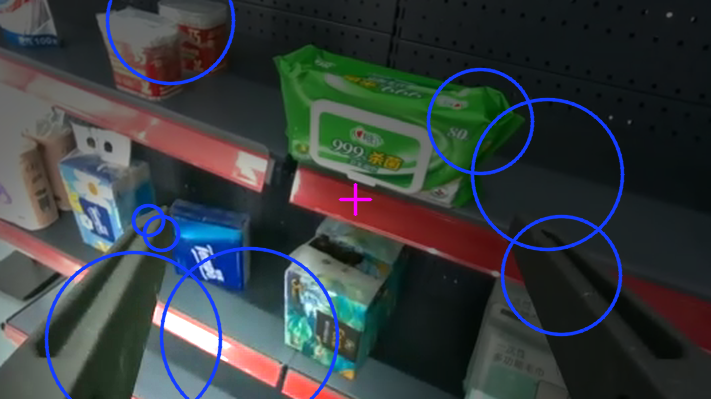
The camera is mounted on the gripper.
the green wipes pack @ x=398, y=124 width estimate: 104 millimetres.
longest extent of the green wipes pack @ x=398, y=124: 193 millimetres.
